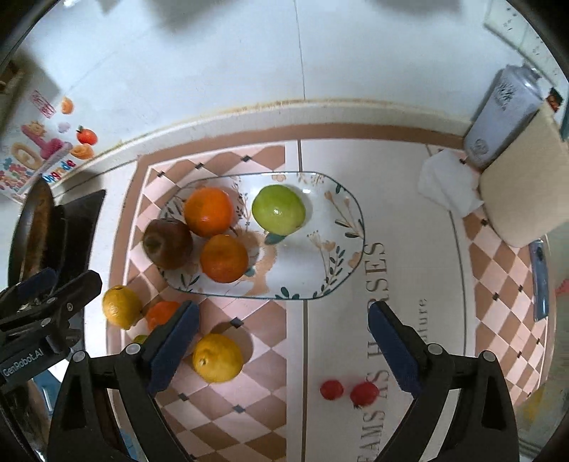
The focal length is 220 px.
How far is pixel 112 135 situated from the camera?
0.999 feet

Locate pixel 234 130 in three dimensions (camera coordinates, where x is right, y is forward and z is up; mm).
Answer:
(-84, 339, 193)

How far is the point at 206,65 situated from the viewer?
218 millimetres

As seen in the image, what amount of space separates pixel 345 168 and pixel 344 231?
105 mm

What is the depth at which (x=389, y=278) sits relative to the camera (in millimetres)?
245

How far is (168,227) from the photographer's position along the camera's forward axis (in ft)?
0.751

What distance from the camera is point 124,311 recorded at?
0.750 ft

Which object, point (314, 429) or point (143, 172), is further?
point (143, 172)

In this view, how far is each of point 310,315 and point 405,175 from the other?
24.0 centimetres

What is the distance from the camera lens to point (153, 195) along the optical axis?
33.1cm

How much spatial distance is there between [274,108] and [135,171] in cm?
30.1

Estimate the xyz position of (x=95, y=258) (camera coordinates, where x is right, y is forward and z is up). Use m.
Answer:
(-0.369, 0.315, -0.033)

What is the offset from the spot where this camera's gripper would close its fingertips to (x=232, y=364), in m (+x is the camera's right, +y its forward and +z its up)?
(-0.053, 0.071, -0.090)

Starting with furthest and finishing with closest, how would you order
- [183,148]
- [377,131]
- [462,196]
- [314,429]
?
[183,148] > [377,131] > [462,196] > [314,429]

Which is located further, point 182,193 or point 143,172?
point 143,172

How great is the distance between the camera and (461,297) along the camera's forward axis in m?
0.220

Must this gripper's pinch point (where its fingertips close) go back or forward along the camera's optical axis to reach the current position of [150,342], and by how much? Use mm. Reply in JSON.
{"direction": "back", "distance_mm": 59}

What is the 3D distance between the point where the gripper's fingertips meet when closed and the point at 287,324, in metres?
0.131

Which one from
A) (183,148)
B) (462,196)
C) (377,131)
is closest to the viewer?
(462,196)

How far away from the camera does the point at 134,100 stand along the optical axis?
24.5cm

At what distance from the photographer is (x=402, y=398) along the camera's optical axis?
7.64 inches

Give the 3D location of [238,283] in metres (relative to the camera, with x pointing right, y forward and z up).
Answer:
(-0.052, 0.252, -0.048)

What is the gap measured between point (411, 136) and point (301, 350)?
37.6 centimetres

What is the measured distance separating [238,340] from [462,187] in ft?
1.296

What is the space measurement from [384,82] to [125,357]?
0.398 m

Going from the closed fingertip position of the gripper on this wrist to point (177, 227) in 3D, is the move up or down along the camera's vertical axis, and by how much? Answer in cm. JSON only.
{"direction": "up", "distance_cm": 5.4}

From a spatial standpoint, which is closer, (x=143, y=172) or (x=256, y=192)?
(x=256, y=192)
